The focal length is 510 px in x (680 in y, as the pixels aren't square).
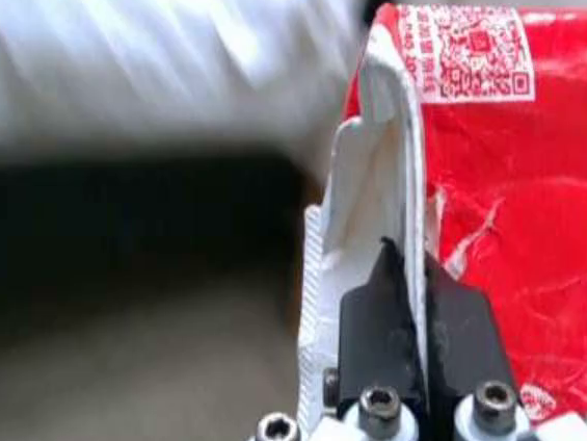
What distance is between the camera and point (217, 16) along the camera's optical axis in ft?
2.793

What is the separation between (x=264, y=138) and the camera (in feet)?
3.419

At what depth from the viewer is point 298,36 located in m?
0.924

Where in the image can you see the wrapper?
(524,204)

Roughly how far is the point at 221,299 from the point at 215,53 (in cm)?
43.5

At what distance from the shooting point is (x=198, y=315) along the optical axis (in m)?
1.072

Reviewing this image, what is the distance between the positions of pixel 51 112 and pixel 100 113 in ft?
0.220

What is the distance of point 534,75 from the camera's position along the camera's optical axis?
0.150 metres

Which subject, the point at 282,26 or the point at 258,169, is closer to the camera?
the point at 282,26

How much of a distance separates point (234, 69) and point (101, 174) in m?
0.248

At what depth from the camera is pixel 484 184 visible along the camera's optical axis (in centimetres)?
14.6

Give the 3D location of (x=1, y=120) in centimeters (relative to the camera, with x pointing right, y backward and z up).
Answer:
(-36.2, -69.6, 9.2)

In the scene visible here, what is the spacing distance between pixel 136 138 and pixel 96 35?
0.149 m

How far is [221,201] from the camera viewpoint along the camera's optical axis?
109.6 cm

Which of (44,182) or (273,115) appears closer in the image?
(44,182)

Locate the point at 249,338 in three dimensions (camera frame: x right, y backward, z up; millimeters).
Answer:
(-83, -1025, -179)

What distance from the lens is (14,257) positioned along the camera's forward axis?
840 millimetres

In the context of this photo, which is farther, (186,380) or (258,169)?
(258,169)
